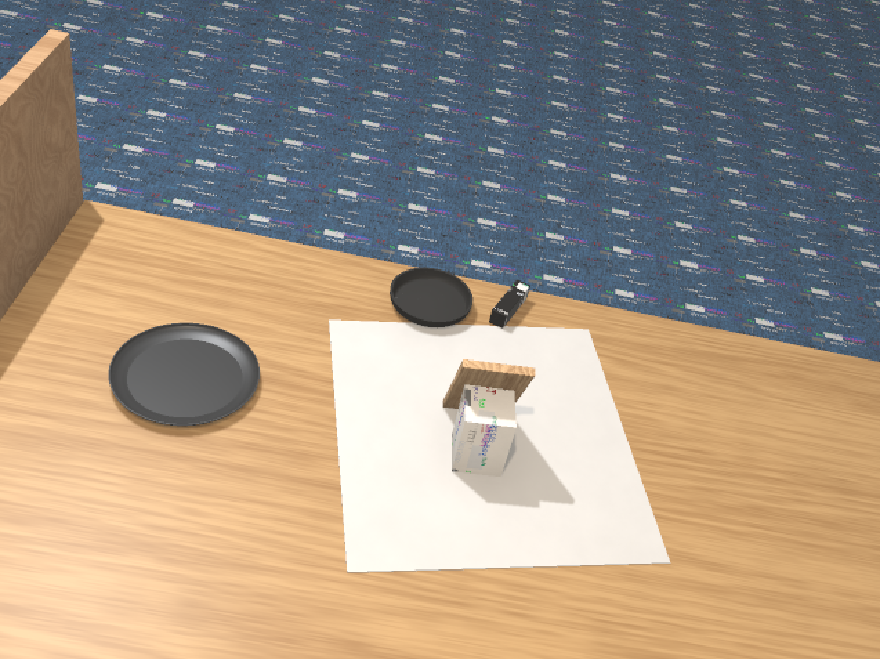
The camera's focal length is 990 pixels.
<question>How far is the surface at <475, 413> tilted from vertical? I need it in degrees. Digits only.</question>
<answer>90</answer>
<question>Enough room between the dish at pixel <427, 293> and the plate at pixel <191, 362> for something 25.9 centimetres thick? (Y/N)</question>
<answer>N.</answer>
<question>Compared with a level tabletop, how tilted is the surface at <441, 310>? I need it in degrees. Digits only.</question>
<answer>0</answer>
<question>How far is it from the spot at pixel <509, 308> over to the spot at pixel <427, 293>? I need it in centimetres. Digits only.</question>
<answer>10.0</answer>
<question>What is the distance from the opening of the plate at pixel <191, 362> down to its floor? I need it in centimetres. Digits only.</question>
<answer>0.8</answer>
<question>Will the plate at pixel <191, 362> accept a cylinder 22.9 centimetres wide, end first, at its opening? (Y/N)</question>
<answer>N.</answer>
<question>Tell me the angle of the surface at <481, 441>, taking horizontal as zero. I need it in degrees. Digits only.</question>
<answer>90</answer>
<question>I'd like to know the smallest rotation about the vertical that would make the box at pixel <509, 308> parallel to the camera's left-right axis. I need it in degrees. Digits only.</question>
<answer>62</answer>
